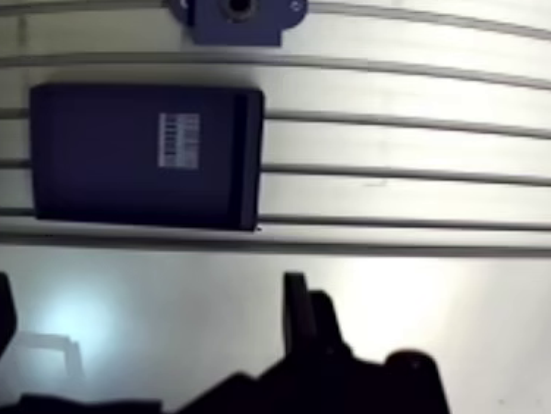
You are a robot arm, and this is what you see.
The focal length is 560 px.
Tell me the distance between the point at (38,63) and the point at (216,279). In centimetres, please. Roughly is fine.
27 cm
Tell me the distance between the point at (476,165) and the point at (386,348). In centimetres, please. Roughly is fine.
21 cm
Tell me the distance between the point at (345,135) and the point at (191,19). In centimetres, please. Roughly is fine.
17 cm
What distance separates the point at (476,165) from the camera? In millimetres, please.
531 mm
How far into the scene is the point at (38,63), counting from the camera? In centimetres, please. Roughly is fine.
48 cm
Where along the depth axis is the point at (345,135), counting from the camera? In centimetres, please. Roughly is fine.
52 cm
